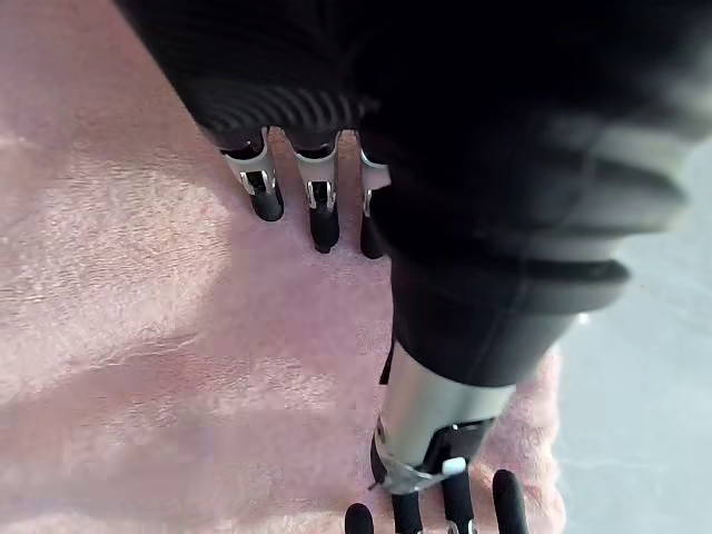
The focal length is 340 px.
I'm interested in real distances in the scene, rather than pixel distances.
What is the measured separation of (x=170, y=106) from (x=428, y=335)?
0.143 metres

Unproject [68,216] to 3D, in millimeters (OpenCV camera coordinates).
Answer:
(-126, -27, 142)

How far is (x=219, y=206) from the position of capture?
15.3 centimetres

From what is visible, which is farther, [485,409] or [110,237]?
[110,237]

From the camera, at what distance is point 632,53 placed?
0.043 metres

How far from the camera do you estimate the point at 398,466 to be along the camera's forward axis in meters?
0.102

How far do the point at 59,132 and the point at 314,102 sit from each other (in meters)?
0.137

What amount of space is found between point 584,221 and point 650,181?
1.3 centimetres

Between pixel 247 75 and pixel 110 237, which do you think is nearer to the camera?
pixel 247 75

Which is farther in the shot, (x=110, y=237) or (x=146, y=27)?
(x=110, y=237)

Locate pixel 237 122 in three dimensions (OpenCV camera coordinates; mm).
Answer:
(-28, -35, 75)

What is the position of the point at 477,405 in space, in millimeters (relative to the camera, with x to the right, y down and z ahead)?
(26, 29, 78)

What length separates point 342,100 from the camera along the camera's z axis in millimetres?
64

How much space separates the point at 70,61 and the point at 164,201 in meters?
0.060

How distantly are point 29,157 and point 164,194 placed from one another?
0.054m

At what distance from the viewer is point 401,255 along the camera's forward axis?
6.6 centimetres

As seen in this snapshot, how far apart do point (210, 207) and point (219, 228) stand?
10 millimetres

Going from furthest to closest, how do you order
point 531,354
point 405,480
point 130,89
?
point 130,89
point 405,480
point 531,354

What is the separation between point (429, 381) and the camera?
7.8cm

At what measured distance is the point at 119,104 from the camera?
5.30 inches

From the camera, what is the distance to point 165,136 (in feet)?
0.468

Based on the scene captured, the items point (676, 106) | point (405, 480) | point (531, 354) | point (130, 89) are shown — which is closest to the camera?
point (676, 106)

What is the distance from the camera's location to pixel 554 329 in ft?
0.231
